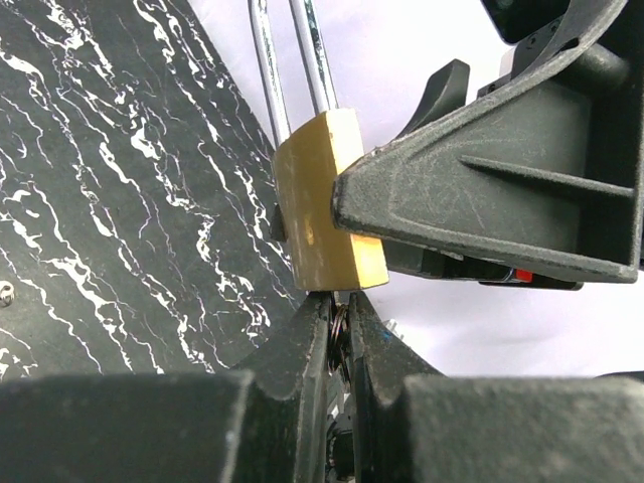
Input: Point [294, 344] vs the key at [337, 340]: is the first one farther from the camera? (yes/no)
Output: No
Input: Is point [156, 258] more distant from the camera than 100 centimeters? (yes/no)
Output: No
